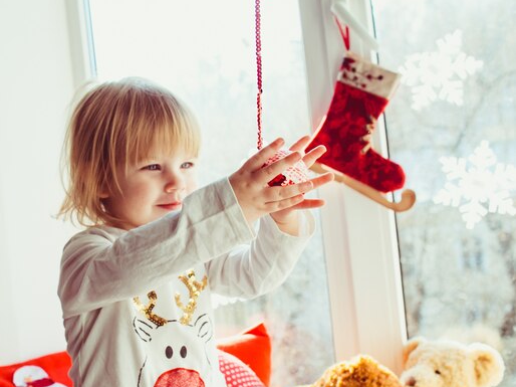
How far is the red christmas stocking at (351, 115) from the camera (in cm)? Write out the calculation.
Endpoints: (392, 71), (351, 178)
Real size ≈ 24.1 cm
Size in the image = √((392 − 351)² + (178 − 71)²) = 115 px
Focal length ≈ 650 px
Distance from the camera = focal length × real size / size in the image = 650 × 24.1 / 115 = 136.2 cm
